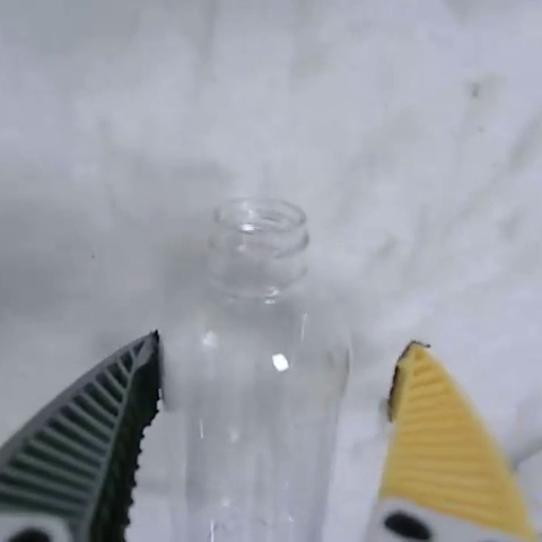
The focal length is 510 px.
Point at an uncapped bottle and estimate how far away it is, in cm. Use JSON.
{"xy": [255, 283], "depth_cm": 12.7}
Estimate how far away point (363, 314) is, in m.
0.136
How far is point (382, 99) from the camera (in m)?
0.111
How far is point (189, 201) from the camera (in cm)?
12.2
